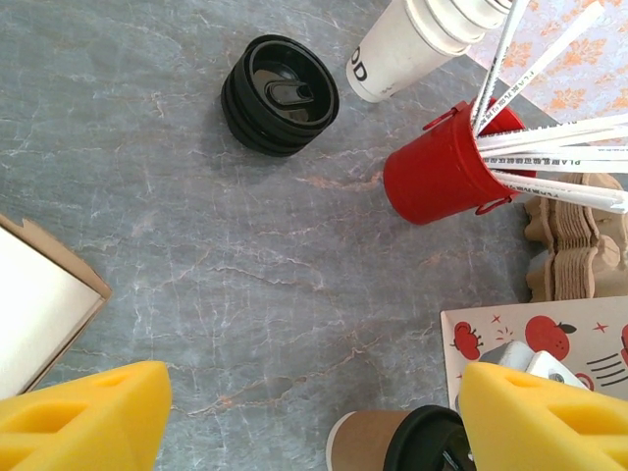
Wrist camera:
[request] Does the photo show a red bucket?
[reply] Yes
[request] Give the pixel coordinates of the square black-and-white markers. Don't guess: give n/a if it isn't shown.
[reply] n/a
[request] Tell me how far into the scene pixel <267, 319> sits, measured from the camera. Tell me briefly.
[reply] It's about 12.4 inches away.
